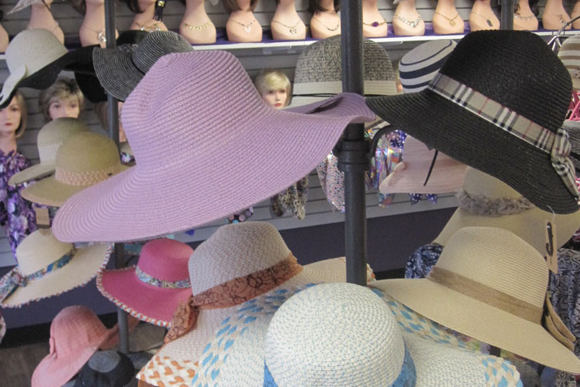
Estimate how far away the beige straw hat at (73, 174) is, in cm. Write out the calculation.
Edge pixels: (22, 196), (114, 143)
Actual size ~ 30.7 cm
Size in pixels = sqrt((114 - 22)**2 + (196 - 143)**2) = 106 px
Focal length ~ 770 px
Depth = focal length * actual size / size in pixels = 770 * 30.7 / 106 = 223.0 cm
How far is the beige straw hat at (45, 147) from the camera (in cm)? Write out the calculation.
Edge pixels: (68, 117), (16, 186)
Actual size ~ 27.3 cm
Size in pixels = sqrt((68 - 16)**2 + (186 - 117)**2) = 86 px
Depth = focal length * actual size / size in pixels = 770 * 27.3 / 86 = 244.4 cm
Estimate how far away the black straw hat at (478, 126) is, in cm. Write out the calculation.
Edge pixels: (367, 98), (575, 212)
Actual size ~ 35.6 cm
Size in pixels = sqrt((575 - 367)**2 + (212 - 98)**2) = 237 px
Depth = focal length * actual size / size in pixels = 770 * 35.6 / 237 = 115.7 cm
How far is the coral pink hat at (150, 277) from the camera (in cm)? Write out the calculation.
Edge pixels: (174, 239), (126, 312)
Actual size ~ 22.9 cm
Size in pixels = sqrt((174 - 126)**2 + (312 - 239)**2) = 87 px
Depth = focal length * actual size / size in pixels = 770 * 22.9 / 87 = 202.7 cm
